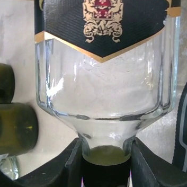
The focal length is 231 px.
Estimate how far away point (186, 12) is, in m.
0.164
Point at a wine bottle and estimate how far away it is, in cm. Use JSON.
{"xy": [106, 87], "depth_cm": 9.3}
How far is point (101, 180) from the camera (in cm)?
11.2
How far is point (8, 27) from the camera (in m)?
0.409
